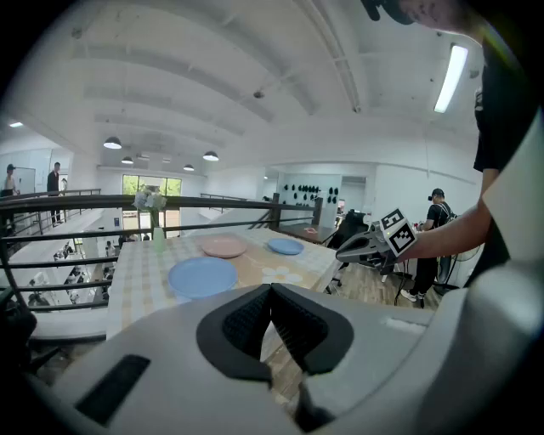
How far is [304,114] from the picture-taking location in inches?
115.84

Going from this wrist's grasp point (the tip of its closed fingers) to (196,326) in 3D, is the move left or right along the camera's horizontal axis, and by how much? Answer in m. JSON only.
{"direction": "left", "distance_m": 0.044}

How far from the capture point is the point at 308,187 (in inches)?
190.20

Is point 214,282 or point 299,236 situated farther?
point 299,236

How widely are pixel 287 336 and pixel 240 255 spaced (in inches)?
24.55

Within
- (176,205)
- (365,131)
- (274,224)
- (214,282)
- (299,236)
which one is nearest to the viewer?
(214,282)

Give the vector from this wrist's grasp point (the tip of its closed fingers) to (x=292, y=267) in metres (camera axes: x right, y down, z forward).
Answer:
(0.096, 0.187, 0.501)

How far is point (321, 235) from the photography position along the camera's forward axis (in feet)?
4.925

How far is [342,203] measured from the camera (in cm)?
440.4

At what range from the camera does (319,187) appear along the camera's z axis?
458.1cm

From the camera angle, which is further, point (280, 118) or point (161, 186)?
point (161, 186)

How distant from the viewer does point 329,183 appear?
14.268 feet

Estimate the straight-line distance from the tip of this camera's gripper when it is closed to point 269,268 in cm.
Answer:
49.3

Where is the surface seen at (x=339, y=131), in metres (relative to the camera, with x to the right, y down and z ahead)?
(1.670, -2.162, 2.597)

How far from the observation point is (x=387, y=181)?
8.313 ft

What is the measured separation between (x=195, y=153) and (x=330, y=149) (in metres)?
5.451

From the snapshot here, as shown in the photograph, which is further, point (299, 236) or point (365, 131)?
point (365, 131)

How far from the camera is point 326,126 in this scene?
273.5cm

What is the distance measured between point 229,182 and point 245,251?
4.921 m

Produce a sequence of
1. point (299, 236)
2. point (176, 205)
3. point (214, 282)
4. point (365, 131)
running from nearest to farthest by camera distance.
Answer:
point (214, 282)
point (176, 205)
point (299, 236)
point (365, 131)

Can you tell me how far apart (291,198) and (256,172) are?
1843 mm

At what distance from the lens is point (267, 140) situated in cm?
376.4

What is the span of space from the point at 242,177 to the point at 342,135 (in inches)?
140.88

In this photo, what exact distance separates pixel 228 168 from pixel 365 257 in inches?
216.72

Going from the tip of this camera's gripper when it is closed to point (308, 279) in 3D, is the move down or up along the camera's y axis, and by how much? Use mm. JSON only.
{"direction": "down", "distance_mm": 208}

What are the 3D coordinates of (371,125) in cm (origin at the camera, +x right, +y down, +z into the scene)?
(233.4, -218.6, 214.9)

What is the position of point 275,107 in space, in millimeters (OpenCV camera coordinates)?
(111, -3019, 2842)
